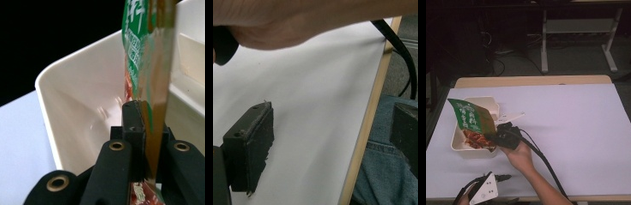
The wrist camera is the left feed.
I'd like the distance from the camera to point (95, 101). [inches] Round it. Approximately 9 in.
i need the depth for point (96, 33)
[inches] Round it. Maybe 32 in.
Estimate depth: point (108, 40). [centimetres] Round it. Estimated at 19 cm.
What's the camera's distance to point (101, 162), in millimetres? Estimated at 62 mm.
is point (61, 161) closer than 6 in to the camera yes
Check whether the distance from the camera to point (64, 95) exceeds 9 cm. yes
